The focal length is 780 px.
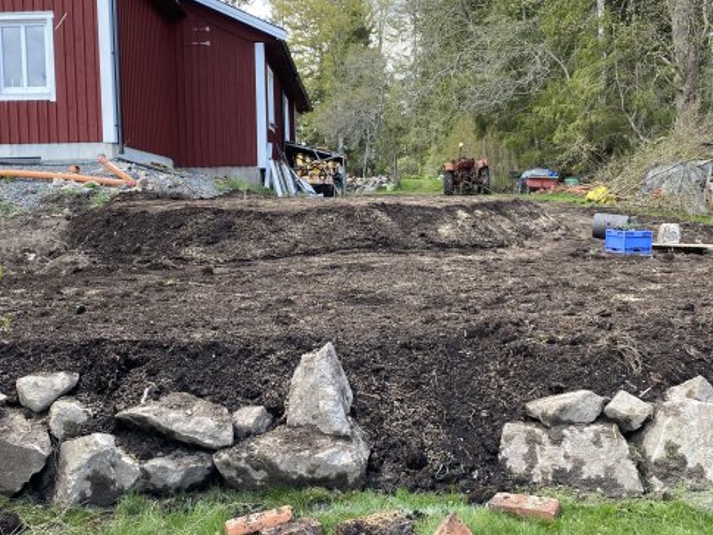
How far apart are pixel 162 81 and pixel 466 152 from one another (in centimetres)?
1708

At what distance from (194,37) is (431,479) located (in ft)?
50.7

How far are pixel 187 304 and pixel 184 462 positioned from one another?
1983mm

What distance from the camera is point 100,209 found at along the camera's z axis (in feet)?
33.0

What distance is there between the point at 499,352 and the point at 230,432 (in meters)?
1.77

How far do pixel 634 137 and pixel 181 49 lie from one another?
1347 cm

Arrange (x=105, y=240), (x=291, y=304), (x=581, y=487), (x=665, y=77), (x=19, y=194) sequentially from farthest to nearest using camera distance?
(x=665, y=77) > (x=19, y=194) > (x=105, y=240) > (x=291, y=304) > (x=581, y=487)

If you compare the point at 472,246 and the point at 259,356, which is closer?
the point at 259,356

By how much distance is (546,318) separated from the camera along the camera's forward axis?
5.48m

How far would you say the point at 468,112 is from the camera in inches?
1109

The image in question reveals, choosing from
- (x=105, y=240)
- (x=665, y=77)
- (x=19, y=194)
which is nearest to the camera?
(x=105, y=240)

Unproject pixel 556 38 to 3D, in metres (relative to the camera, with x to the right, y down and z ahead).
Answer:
(6.46, -7.39, 25.29)

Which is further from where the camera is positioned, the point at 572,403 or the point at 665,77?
the point at 665,77

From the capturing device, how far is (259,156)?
58.0 feet

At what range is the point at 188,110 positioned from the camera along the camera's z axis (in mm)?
17739

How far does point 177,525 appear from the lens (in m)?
3.75

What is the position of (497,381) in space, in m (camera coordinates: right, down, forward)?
(0.85, 0.69, 4.70)

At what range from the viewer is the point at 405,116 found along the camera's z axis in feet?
105

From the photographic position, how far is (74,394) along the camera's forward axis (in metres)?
4.44

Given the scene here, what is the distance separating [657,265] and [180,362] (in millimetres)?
5802

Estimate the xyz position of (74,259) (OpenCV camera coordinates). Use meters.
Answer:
(-3.04, -0.09, 8.35)

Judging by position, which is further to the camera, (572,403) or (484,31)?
(484,31)

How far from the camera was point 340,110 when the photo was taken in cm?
3647
